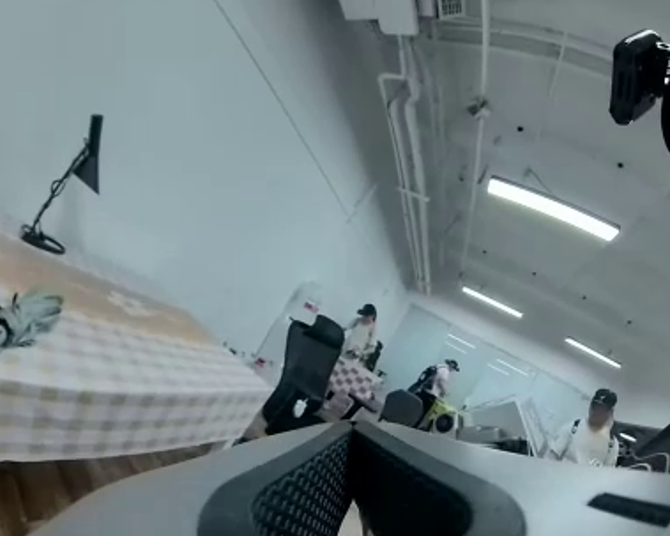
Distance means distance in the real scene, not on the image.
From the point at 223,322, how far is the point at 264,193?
1038 mm

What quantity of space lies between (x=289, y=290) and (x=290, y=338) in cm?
97.7

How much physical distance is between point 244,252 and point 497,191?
218.7cm

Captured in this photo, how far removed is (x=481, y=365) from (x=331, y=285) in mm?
3683

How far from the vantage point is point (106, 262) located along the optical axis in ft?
3.63

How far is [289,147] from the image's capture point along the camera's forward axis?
1.91 m

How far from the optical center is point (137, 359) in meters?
0.57

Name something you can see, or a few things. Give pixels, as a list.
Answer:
- umbrella (13, 317)

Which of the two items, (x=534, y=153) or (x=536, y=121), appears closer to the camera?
(x=536, y=121)

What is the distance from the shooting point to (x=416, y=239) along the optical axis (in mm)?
3720

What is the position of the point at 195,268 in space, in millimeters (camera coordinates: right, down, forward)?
(-910, -9, 1646)

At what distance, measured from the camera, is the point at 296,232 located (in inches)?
91.82

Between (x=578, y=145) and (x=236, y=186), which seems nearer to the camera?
(x=236, y=186)

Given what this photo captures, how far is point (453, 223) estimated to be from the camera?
441.0cm

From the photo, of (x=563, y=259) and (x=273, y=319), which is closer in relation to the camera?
(x=273, y=319)

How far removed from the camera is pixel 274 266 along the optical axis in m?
2.27

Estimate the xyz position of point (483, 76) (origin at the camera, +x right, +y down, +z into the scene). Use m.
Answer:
(0.992, -1.337, 1.481)

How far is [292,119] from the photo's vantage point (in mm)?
1823
